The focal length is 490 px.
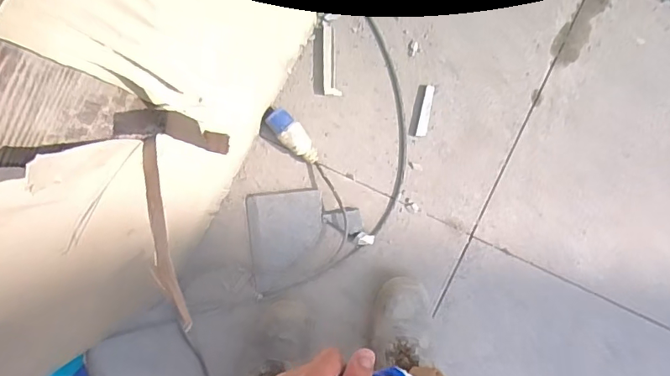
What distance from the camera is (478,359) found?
37.62 inches

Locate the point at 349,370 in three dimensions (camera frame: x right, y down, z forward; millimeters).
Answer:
(12, 146, 393)

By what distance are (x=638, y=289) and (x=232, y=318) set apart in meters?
0.78

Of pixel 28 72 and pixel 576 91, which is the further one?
pixel 576 91

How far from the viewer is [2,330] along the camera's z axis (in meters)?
0.40

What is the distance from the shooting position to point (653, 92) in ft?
3.04

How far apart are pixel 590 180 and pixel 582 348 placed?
1.050ft

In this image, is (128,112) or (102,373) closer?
(128,112)

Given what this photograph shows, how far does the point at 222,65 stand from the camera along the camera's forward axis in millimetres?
590

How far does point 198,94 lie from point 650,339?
926mm

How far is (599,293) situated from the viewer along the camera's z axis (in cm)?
93.2

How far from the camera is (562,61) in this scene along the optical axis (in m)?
0.93

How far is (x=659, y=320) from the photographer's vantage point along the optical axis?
3.046 feet

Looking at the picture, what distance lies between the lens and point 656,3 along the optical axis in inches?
36.60

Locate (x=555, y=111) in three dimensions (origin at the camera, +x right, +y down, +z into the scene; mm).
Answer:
(418, -146, 935)

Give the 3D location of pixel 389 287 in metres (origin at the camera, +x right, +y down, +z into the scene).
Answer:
(0.100, 0.181, 0.898)

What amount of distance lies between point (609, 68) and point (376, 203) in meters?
0.51

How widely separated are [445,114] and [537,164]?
0.20 meters

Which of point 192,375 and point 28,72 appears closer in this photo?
point 28,72

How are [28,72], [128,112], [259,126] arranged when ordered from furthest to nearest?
1. [259,126]
2. [128,112]
3. [28,72]

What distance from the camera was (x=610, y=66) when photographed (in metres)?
0.93

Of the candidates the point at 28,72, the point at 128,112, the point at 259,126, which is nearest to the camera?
the point at 28,72

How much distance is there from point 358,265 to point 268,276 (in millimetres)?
171
